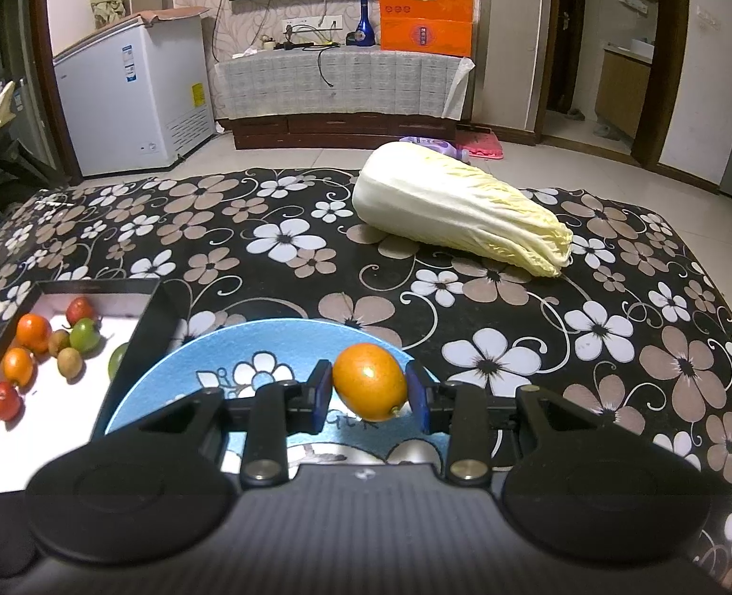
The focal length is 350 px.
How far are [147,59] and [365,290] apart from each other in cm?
173.8

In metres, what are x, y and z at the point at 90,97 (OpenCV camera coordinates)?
(-1.517, -1.071, 1.245)

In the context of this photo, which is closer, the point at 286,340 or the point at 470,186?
the point at 286,340

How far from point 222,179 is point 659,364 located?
54.7cm

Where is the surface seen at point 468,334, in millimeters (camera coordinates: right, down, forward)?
(75, 27, 250)

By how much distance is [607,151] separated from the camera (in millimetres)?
1888

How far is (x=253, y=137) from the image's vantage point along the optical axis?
1657 millimetres

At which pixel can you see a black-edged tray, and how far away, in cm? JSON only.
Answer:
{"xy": [155, 317], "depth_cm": 22.1}

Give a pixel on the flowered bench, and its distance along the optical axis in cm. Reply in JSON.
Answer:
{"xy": [503, 346], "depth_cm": 24.1}

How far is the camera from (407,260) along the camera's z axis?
0.310 m

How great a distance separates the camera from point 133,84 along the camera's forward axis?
1.212 meters

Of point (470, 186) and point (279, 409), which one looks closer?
point (279, 409)

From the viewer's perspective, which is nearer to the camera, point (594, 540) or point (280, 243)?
point (594, 540)

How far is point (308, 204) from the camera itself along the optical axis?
1.250 feet

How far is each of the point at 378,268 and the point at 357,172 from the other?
196mm

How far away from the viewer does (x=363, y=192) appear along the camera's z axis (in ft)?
0.968

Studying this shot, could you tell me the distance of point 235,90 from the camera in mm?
1447

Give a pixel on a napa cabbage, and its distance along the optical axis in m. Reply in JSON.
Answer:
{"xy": [456, 215], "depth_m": 0.278}

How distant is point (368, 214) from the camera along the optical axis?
30.7 centimetres

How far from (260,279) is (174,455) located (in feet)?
0.809
